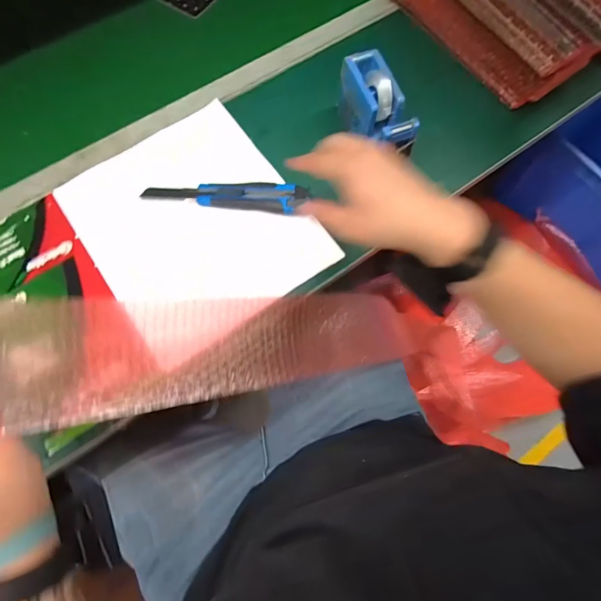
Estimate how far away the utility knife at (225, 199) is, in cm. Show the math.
Opposite edges: (142, 192), (306, 201)
Real size across the view ≈ 20.8 cm
Size in the image = √((306 − 142)² + (201 − 192)²) = 164 px
Focal length ≈ 360 px
Depth = focal length × real size / size in the image = 360 × 20.8 / 164 = 45.7 cm
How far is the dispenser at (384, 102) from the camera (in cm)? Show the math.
Opposite edges: (351, 54), (407, 156)
Real size across the view ≈ 14.7 cm
Size in the image = √((407 − 351)² + (156 − 54)²) = 116 px
Depth = focal length × real size / size in the image = 360 × 14.7 / 116 = 45.6 cm
